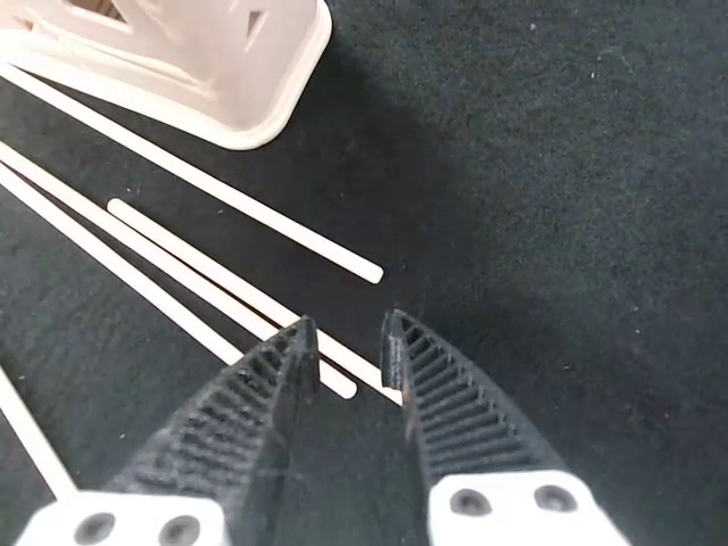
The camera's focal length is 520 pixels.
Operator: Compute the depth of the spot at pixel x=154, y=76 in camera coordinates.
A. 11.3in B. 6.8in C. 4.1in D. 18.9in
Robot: B
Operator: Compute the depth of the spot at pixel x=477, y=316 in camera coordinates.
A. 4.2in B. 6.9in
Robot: B
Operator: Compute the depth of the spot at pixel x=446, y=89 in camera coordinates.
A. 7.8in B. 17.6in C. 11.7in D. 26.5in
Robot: A
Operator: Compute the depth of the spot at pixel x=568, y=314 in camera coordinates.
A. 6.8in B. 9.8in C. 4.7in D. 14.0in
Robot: A
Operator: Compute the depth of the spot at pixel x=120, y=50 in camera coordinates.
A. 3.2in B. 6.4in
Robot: B
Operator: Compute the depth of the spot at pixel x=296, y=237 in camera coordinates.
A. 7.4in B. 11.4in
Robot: A
